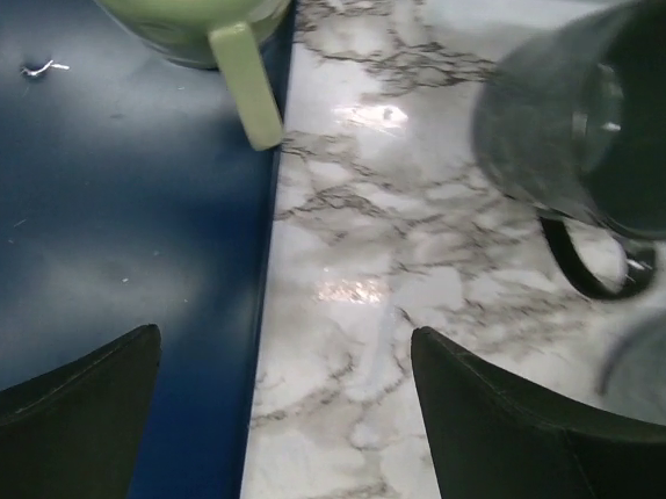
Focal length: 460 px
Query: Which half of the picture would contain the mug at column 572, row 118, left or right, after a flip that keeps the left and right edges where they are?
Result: Right.
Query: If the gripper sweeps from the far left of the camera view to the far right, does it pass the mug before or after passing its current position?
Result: After.
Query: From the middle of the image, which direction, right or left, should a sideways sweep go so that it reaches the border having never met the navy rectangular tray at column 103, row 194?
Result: Right.
